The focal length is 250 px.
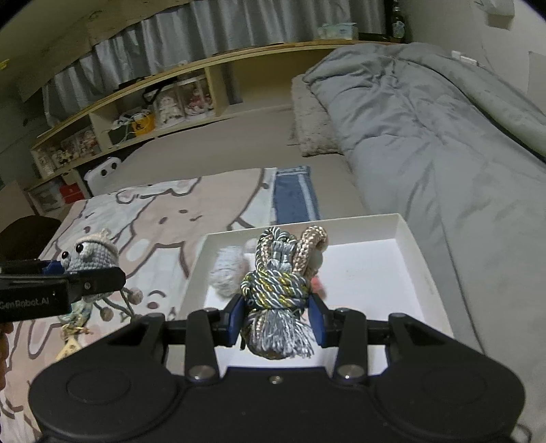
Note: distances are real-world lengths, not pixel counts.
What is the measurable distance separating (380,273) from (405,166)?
0.669ft

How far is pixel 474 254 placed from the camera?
23.1 cm

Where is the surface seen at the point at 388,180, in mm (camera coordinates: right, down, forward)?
(194, -100, 414)

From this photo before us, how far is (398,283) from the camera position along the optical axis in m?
0.33

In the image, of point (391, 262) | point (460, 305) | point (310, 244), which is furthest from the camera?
point (391, 262)

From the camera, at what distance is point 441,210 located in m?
0.30

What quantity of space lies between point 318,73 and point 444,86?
0.37 metres

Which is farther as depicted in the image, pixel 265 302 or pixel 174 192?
pixel 174 192

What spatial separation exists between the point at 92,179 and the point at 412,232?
4.382 feet

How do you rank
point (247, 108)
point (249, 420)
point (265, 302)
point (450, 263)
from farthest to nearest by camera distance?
point (247, 108), point (450, 263), point (265, 302), point (249, 420)

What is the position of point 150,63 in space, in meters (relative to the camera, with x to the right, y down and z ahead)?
(-0.723, -0.974, 1.048)

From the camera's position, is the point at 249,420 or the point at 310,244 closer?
the point at 249,420

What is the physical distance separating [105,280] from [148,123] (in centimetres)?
127.4

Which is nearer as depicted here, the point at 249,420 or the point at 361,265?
the point at 249,420

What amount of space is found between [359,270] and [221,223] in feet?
0.92

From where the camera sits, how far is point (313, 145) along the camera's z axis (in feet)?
2.32

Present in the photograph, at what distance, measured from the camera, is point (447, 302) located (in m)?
0.25

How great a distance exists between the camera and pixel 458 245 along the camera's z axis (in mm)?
256

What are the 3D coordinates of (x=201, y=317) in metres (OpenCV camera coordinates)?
(-0.029, 0.031, 0.089)

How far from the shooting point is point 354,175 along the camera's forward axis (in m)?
0.54

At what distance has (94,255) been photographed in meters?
0.15

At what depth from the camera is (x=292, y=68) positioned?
1089 millimetres

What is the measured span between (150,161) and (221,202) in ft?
1.75
